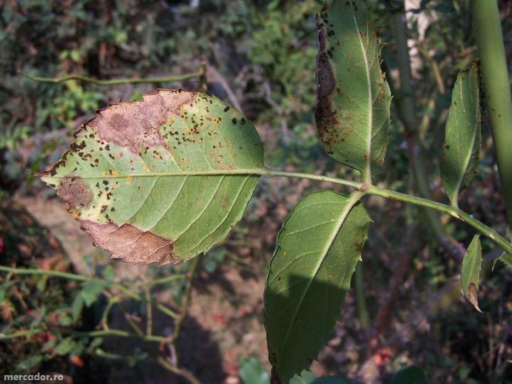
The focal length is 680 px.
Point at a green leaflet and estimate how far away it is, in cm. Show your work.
Location: (159, 175)
Endpoints: (64, 198), (261, 149)
Size in pixels = sqrt((261 - 64)^2 + (198 - 149)^2) = 203 px
Actual size ≈ 4.8 cm
Distance = focal length * actual size / size in pixels = 680 * 4.8 / 203 = 16.1 cm
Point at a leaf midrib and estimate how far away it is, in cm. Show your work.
Location: (165, 174)
Endpoints: (43, 176), (267, 171)
Size in pixels = sqrt((267 - 43)^2 + (176 - 171)^2) = 224 px
Actual size ≈ 5.3 cm
Distance = focal length * actual size / size in pixels = 680 * 5.3 / 224 = 16.1 cm
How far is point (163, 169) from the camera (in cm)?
15.7
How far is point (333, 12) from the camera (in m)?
0.155
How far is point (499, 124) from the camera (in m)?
0.153
